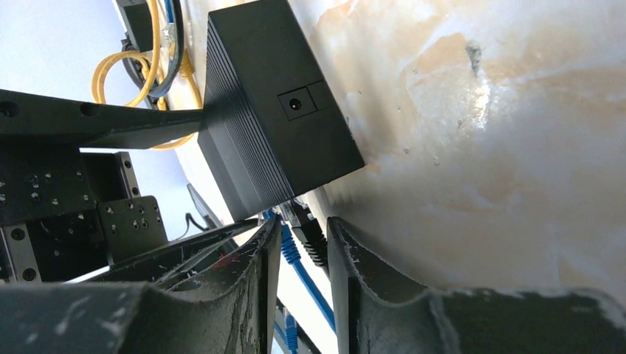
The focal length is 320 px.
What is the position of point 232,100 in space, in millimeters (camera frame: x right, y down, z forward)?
(-30, -30, 120)

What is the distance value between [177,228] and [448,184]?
0.917 metres

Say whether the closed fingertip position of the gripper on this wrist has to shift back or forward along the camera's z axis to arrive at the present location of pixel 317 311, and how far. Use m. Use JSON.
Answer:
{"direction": "forward", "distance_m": 0.093}

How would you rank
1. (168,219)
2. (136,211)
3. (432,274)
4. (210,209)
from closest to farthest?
(432,274)
(136,211)
(210,209)
(168,219)

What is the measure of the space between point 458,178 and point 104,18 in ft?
2.853

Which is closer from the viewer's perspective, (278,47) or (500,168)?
(500,168)

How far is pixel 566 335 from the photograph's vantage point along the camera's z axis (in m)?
0.031

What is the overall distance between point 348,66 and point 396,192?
42mm

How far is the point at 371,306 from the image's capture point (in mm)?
49

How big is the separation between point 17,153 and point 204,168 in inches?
12.02

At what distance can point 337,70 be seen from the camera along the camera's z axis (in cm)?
10.2

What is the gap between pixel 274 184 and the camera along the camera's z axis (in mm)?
117

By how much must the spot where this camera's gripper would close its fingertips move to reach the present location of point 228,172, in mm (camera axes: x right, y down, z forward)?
(-44, -24, 32)

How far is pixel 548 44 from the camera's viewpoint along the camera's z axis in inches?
2.02

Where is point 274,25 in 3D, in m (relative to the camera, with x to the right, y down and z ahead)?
(-0.013, -0.051, 0.106)

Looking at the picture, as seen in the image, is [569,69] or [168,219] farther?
[168,219]

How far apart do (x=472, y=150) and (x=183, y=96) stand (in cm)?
35.5

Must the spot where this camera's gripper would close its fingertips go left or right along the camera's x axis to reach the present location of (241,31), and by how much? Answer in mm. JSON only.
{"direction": "left", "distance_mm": 19}

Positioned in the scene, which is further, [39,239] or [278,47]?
[39,239]

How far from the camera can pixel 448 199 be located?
3.29 inches

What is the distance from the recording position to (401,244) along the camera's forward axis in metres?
0.110

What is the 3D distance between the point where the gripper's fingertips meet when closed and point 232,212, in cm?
8.5

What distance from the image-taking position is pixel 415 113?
0.081m

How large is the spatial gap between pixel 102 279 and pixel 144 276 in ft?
0.064

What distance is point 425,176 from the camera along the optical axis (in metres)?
0.087

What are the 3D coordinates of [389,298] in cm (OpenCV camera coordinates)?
(1.6, 2.4, 6.5)

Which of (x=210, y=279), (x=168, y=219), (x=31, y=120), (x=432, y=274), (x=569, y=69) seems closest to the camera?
(x=569, y=69)
